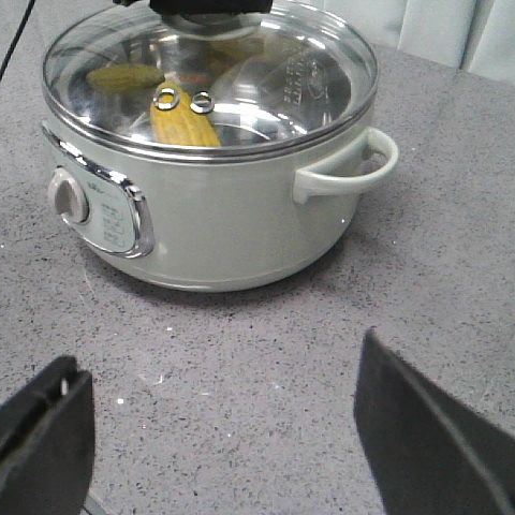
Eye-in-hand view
To aim the TCP right at the pot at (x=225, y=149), is that up or down in the image?
Answer:
Up.
distance from fingertips to the round knob?
Answer:
26.6 centimeters.
how far ahead of the gripper tips is the pot along its axis
Answer:
20.4 centimeters.
